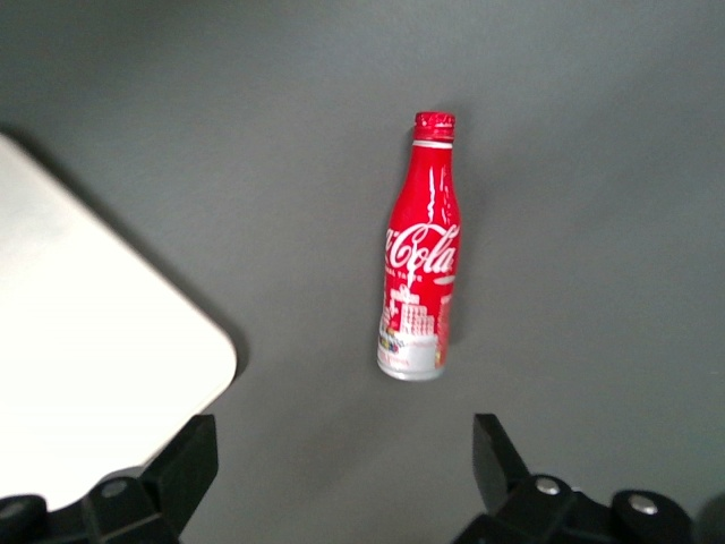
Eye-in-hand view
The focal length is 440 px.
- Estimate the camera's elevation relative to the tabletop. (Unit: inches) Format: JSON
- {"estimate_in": 13.2}
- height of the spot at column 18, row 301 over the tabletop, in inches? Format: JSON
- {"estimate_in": 0.0}
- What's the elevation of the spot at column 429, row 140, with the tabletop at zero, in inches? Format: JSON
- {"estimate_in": 1.6}
